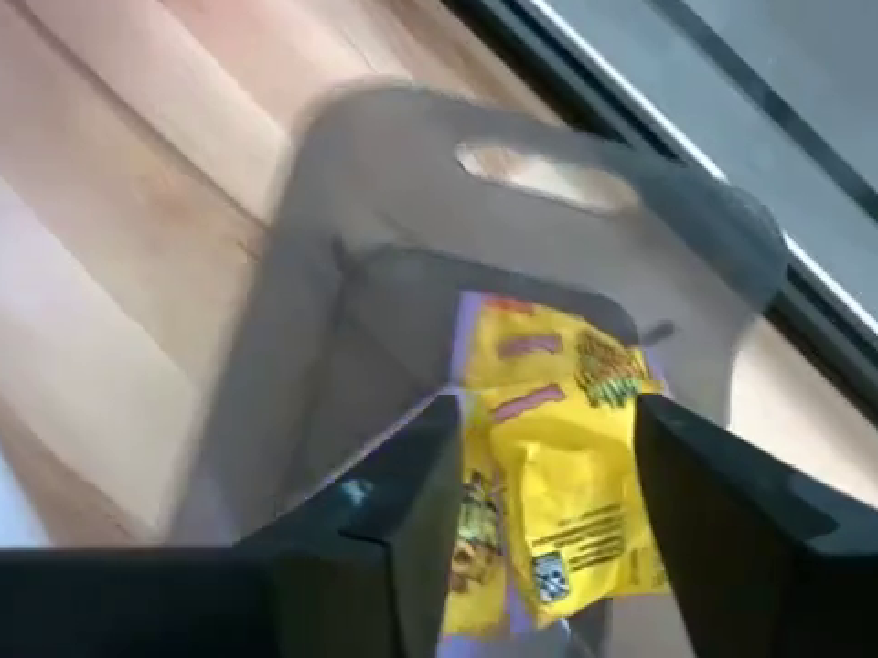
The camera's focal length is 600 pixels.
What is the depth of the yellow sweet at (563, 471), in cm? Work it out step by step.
Real size ≈ 10.2 cm
Edges: (554, 620), (573, 315)
Size in pixels = sqrt((573 - 554)^2 + (620 - 315)^2) = 306 px
Depth = focal length * real size / size in pixels = 600 * 10.2 / 306 = 20.0 cm
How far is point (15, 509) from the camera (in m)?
0.179
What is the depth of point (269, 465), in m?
0.203
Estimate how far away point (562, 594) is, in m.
0.175
